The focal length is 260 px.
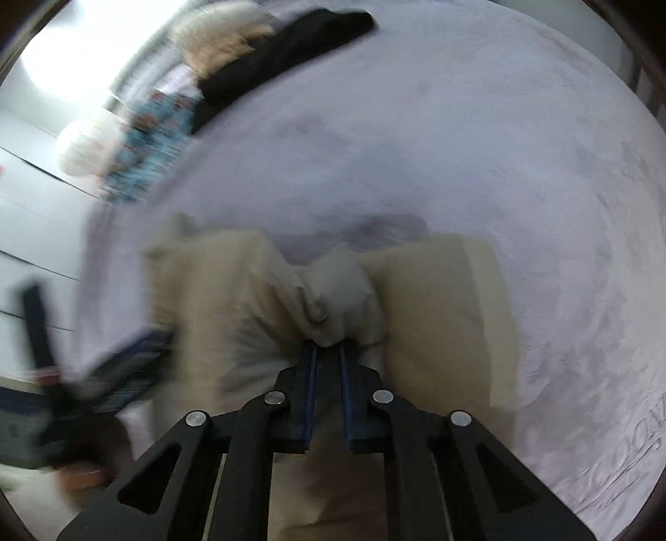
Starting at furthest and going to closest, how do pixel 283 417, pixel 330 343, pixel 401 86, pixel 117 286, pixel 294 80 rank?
pixel 117 286
pixel 294 80
pixel 401 86
pixel 330 343
pixel 283 417

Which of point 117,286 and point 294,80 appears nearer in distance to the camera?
point 294,80

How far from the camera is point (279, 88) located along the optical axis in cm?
37.2

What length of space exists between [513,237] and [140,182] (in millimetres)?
779

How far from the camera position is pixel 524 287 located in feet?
0.507

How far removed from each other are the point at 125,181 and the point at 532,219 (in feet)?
3.038

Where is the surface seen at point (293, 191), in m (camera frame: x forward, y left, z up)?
(0.274, 0.038, 0.105)

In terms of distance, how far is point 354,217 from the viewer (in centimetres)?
23.5

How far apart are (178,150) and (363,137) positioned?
49.2 centimetres

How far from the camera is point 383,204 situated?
8.84 inches

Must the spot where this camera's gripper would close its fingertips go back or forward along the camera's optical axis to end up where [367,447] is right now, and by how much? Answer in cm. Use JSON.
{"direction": "back", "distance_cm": 6.5}

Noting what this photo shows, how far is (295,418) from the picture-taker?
0.071m

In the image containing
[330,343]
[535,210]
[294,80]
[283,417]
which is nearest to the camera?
[283,417]

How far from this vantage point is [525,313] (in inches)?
5.93

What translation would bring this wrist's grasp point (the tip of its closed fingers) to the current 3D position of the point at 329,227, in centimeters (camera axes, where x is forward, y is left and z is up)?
(11.4, -0.1, 9.2)

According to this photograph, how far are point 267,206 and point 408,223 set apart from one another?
0.165 m

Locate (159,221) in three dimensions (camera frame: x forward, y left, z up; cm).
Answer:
(42.7, 33.9, 12.9)

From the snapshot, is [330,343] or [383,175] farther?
[383,175]

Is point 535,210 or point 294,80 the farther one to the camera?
point 294,80

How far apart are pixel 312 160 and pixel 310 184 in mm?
38

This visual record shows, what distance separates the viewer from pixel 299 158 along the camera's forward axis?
28.7 cm

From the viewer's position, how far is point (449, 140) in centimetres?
20.6

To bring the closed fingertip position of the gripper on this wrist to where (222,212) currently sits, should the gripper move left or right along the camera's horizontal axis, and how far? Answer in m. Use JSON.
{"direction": "left", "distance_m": 0.146}

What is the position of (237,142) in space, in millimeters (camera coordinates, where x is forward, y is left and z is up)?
(365, 152, 240)

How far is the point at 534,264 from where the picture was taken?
0.153 metres

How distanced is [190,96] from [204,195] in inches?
22.41

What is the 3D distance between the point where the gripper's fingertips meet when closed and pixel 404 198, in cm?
16.0
